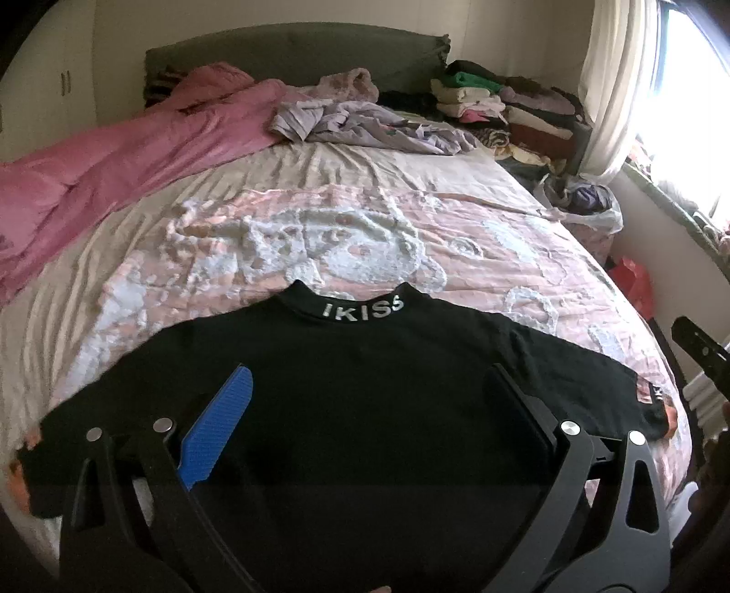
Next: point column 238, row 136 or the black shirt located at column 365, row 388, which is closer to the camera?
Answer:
the black shirt located at column 365, row 388
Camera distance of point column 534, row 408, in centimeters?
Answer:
7.4 cm
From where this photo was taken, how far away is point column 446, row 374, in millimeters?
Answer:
265 mm
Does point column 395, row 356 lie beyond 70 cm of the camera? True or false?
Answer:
false
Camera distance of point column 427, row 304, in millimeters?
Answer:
324 mm
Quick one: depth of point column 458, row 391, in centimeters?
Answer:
25.4 cm
